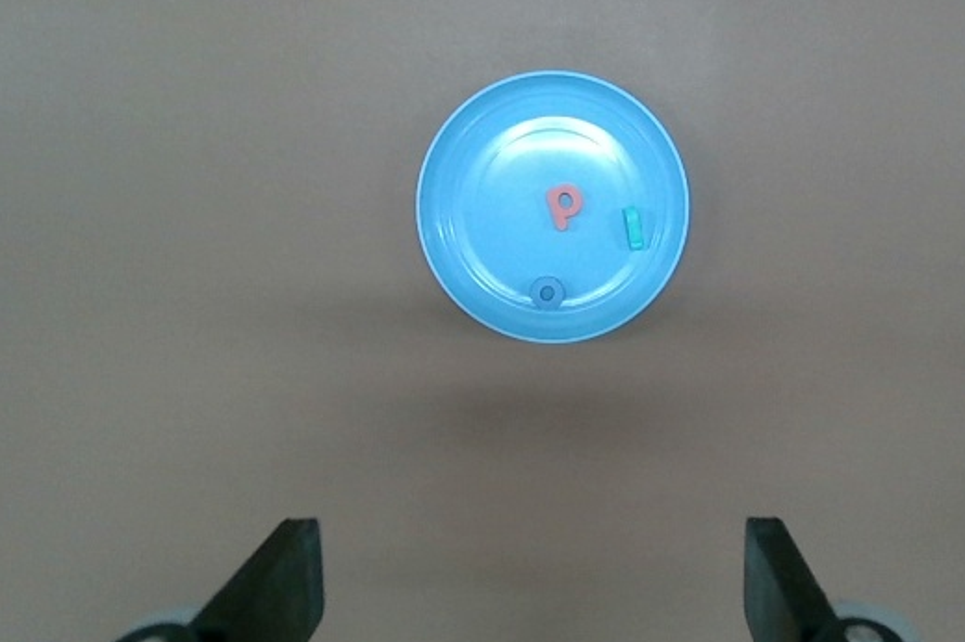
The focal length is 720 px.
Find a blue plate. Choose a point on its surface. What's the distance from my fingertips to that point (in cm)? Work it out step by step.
Where the fingertips would meet: pixel (535, 534), depth ≈ 16.4 cm
Blue plate: pixel (483, 182), depth ≈ 53.8 cm
Ahead = object depth - fingertip depth = 53.8 - 16.4 = 37.4 cm
Right of the fingertips ≈ -6.3 cm
Down from the fingertips ≈ -12.2 cm
Straight-line distance = sqrt(ahead^2 + right^2 + down^2) = sqrt(37.4^2 + (-6.3)^2 + (-12.2)^2) = 39.8 cm
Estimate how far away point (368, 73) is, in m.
0.530
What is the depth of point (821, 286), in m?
0.561
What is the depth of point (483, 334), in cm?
55.9
